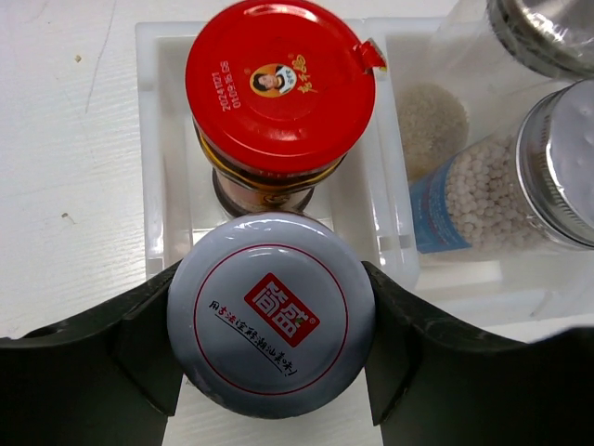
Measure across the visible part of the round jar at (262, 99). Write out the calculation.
Physical size ~ 6.2 cm
Endpoints: (192, 48), (342, 157)
Size in the image = sqrt((342 - 192)**2 + (157 - 48)**2) = 185 px
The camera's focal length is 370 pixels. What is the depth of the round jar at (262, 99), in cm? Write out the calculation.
Depth = focal length * physical size / size in the image = 370 * 6.2 / 185 = 12.4 cm
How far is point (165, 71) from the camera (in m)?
0.19
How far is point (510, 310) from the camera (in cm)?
22.2
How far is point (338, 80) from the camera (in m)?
0.12
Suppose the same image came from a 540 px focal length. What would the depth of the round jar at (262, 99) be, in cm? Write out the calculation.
Depth = focal length * physical size / size in the image = 540 * 6.2 / 185 = 18.1 cm
